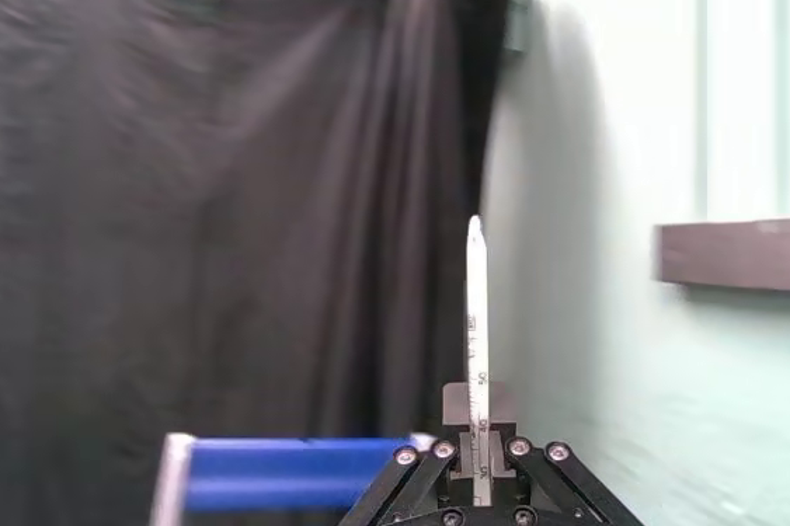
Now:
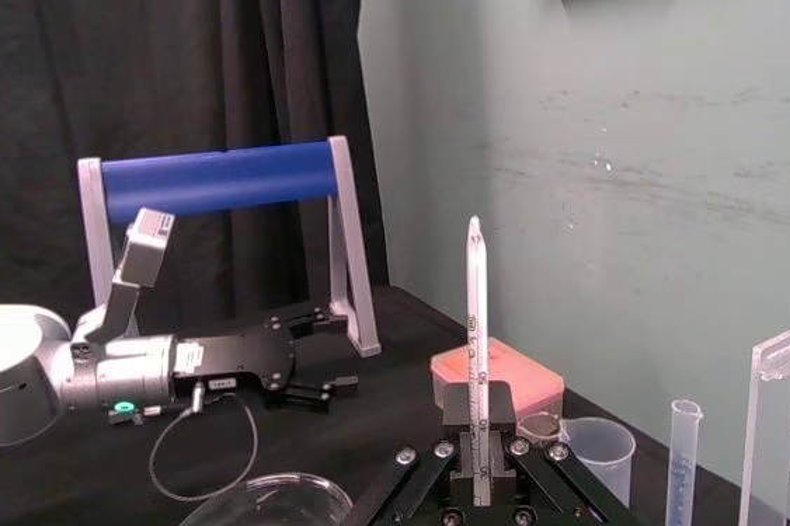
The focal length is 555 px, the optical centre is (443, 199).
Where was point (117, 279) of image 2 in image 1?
out of view
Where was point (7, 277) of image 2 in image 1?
[105, 464]
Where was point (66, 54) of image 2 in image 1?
[214, 263]
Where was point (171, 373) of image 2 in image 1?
out of view
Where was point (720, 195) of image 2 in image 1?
out of view
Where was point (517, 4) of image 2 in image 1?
[637, 288]
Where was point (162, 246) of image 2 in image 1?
out of view
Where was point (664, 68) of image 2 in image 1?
out of view
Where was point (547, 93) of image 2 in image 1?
[665, 393]
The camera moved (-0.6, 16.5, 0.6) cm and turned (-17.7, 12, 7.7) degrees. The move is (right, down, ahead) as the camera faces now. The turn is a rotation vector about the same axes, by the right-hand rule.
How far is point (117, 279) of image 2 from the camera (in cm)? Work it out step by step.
In image 1: out of view, so can't triangulate
Depth by eye ≈ 38.6 cm
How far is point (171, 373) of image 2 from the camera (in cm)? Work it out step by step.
In image 1: out of view, so can't triangulate
Depth by eye ≈ 44.1 cm
